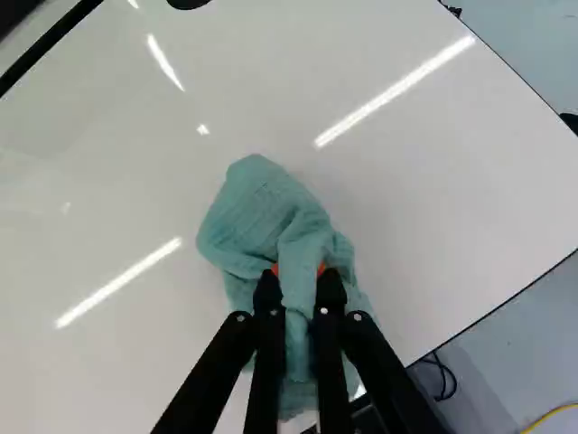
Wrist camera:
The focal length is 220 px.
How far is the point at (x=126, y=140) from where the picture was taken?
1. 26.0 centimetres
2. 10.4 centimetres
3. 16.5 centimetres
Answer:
1
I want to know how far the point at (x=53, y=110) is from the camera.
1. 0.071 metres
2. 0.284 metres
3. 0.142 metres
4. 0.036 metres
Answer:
2
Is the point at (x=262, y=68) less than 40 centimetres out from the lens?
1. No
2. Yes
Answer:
2
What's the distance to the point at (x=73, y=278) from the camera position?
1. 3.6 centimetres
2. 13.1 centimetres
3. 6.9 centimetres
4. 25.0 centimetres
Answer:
4
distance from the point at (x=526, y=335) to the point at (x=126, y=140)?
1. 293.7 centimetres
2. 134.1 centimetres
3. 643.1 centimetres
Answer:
2
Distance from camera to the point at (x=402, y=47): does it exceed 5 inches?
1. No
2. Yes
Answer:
2
